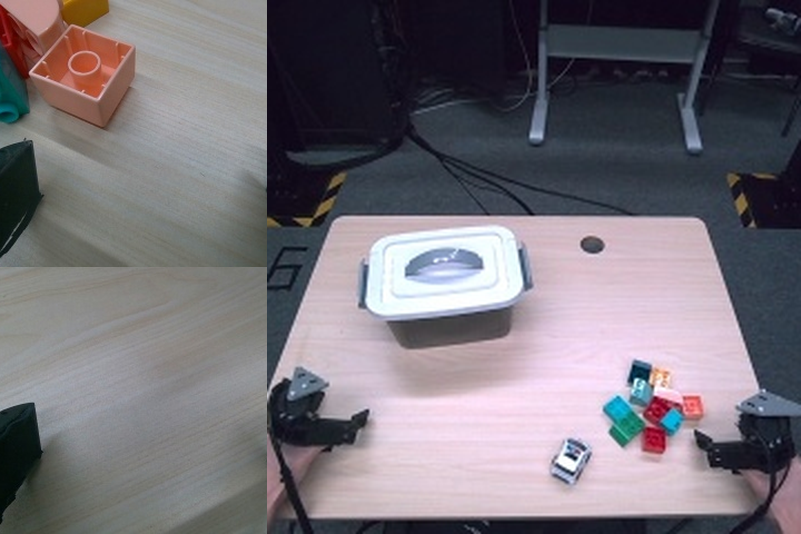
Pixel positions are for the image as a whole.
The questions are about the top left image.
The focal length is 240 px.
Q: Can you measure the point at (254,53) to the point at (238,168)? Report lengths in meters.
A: 0.069 m
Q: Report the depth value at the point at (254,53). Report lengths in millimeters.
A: 132 mm
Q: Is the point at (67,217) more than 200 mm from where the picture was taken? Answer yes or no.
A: No
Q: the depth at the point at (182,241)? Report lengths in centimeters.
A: 8.9 cm
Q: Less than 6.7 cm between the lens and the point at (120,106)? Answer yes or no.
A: No
